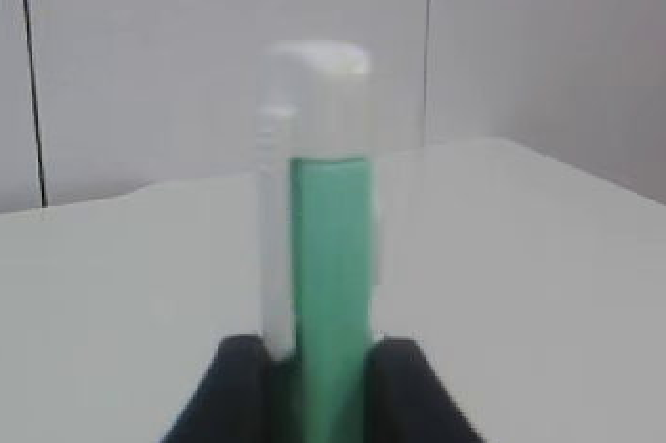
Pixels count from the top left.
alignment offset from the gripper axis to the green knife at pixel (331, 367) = 0.1 cm to the right; 0.9 cm up
